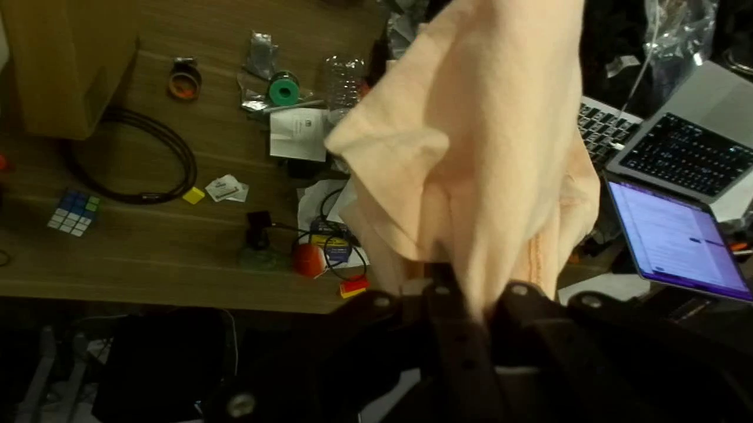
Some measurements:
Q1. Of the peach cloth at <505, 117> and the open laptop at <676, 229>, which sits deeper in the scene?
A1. The open laptop is deeper.

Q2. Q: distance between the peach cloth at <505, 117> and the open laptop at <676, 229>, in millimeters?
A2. Roughly 861 mm in a straight line.

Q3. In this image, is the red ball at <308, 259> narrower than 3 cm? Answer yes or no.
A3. No

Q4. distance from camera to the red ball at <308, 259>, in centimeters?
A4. 97.9 cm, roughly.

